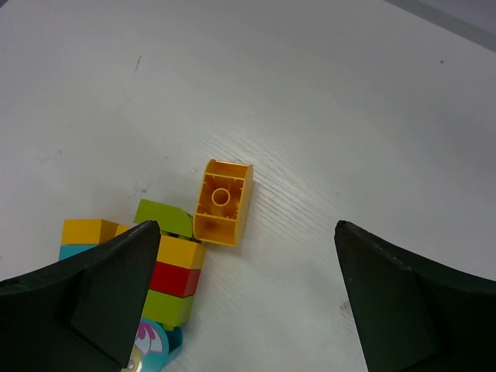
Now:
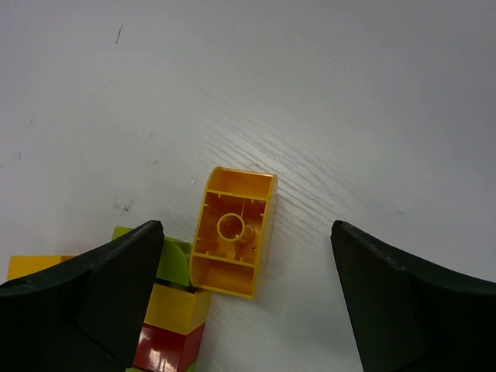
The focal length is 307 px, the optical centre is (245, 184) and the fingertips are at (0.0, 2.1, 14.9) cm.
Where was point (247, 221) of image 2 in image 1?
[231, 193]
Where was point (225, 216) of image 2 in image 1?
[217, 190]
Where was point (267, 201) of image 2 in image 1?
[245, 180]
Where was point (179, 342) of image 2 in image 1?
[185, 274]
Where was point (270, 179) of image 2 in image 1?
[247, 167]
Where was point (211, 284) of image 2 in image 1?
[207, 237]
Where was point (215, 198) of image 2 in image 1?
[210, 178]
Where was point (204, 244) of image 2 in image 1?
[203, 208]
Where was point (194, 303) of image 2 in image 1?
[195, 247]
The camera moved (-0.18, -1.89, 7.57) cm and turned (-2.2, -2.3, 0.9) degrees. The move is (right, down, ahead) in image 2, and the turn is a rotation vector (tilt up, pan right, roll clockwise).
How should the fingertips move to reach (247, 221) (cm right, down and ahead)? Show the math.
In image 1: (231, 193)
Lens distortion: small
Without the rotation = (231, 193) rotated by (2.2, 2.3, -0.9) degrees = (243, 181)
Disparity in y = 181 - 221 = -40 px
Pixels from centre = 181 - 184 = -3 px
Depth = (focal length * move down - pixels from centre * move ahead) / disparity = (307 * (-1.89) - (-3) * 7.57) / (-40) = (-580.23 - (-22.71)) / (-40) = -557.52 / (-40) = 13.9 cm
Right of the camera = (x - centre x) * depth / focal length = (247 - 245) * 13.9 / 307 = 0.1 cm
Down from the camera = (y - centre y) * depth / focal length = (221 - 184) * 13.9 / 307 = 1.7 cm
From the fingertips = (right, down, depth) - fingertips = (0.1, 1.7, 13.9) - (0.0, 2.1, 14.9) = (0.1, -0.4, -1.0) cm
If I closed now, would that point be between the fingertips? maybe
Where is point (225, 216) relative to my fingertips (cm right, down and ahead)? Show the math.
In image 1: (217, 190)
Lens distortion: small
Without the rotation = (217, 190) rotated by (2.2, 2.3, -0.9) degrees = (229, 179)
Disparity in y = 179 - 216 = -37 px
Pixels from centre = 179 - 184 = -5 px
Depth = (focal length * move down - pixels from centre * move ahead) / disparity = (307 * (-1.89) - (-5) * 7.57) / (-37) = (-580.23 - (-37.85)) / (-37) = -542.38 / (-37) = 14.7 cm
Right of the camera = (x - centre x) * depth / focal length = (225 - 245) * 14.7 / 307 = -1.0 cm
Down from the camera = (y - centre y) * depth / focal length = (216 - 184) * 14.7 / 307 = 1.5 cm
From the fingertips = (right, down, depth) - fingertips = (-1.0, 1.5, 14.7) - (0.0, 2.1, 14.9) = (-1.0, -0.6, -0.2) cm
If I closed now, would that point be between the fingertips? yes
